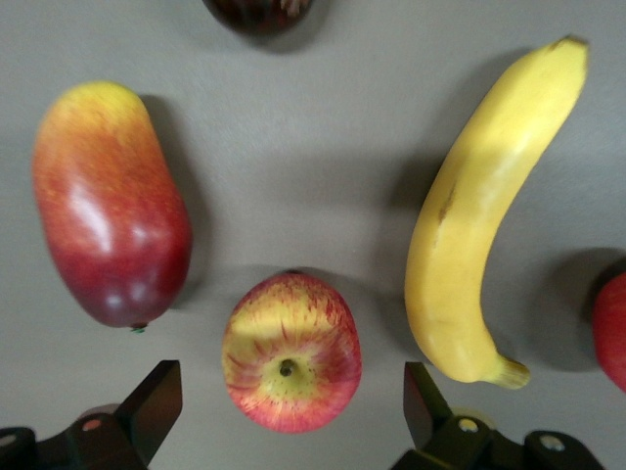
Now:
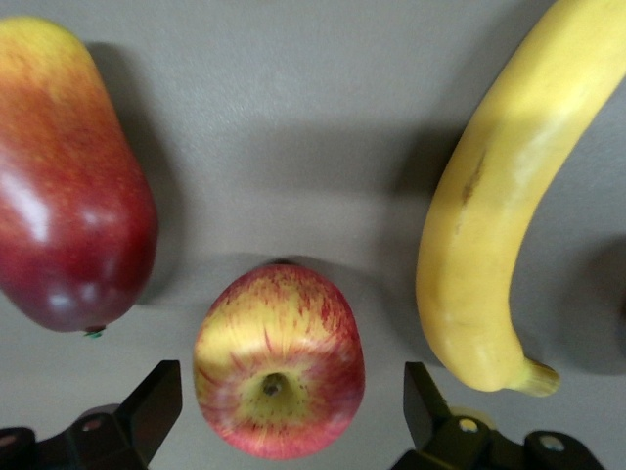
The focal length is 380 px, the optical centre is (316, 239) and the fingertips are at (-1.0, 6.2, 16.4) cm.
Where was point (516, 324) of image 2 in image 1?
[491, 325]
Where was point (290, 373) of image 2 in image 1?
[301, 358]
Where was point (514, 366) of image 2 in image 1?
[488, 361]
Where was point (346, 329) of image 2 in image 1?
[346, 324]
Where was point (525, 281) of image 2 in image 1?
[498, 289]
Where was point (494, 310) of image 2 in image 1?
[468, 311]
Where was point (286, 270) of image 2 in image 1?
[297, 278]
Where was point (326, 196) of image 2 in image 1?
[329, 217]
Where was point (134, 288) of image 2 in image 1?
[172, 292]
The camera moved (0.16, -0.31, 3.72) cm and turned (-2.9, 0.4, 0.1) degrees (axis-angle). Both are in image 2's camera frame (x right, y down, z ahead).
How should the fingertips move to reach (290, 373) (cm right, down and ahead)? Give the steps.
In image 1: (301, 358)
Lens distortion: small
Corrected for the turn = (301, 358) rotated by (2.9, -0.4, -0.1) degrees = (299, 337)
Shift in y = 337 − 373 = -36 px
Pixels from centre = 337 − 239 = 98 px
Depth = (focal length × move down − pixels from centre × move ahead) ÷ shift = (380 × (-0.31) − 98 × 3.72) ÷ (-36) = (-117.8 − 364.56) ÷ (-36) = -482.36 ÷ (-36) = 13.4 cm
Right of the camera = (x − centre x) × depth ÷ focal length = (290 − 316) × 13.4 ÷ 380 = -0.9 cm
Down from the camera = (y − centre y) × depth ÷ focal length = (373 − 239) × 13.4 ÷ 380 = 4.7 cm
From the fingertips = (right, down, depth) − fingertips = (-0.9, 4.7, 13.4) − (-1.0, 6.2, 16.4) = (0.1, -1.5, -3.0) cm
Would the fingertips close on that exact spot? maybe
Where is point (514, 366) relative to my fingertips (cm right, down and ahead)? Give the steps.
In image 1: (488, 361)
Lens distortion: small
Corrected for the turn = (488, 361) rotated by (2.9, -0.4, -0.1) degrees = (483, 339)
Shift in x = 483 − 514 = -31 px
Pixels from centre = 483 − 316 = 167 px
Depth = (focal length × move right − pixels from centre × move ahead) ÷ shift = (380 × 0.16 − 167 × 3.72) ÷ (-31) = (60.8 − 621.24) ÷ (-31) = -560.44 ÷ (-31) = 18.1 cm
Right of the camera ≈ 9.6 cm
Down from the camera ≈ 6.1 cm
From the fingertips = (right, down, depth) − fingertips = (9.6, 6.1, 18.1) − (-1.0, 6.2, 16.4) = (10.6, -0.1, 1.7) cm
Would the fingertips close on that exact spot? no
